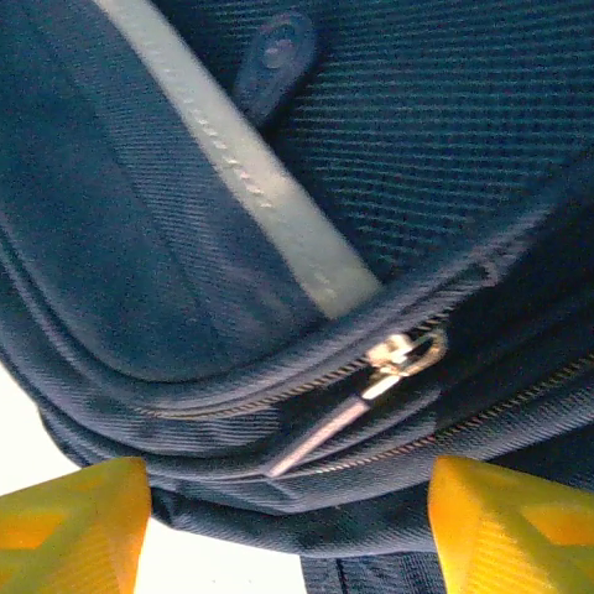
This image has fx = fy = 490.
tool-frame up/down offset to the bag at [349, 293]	0.037 m up
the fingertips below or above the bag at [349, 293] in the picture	below
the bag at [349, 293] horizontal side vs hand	right
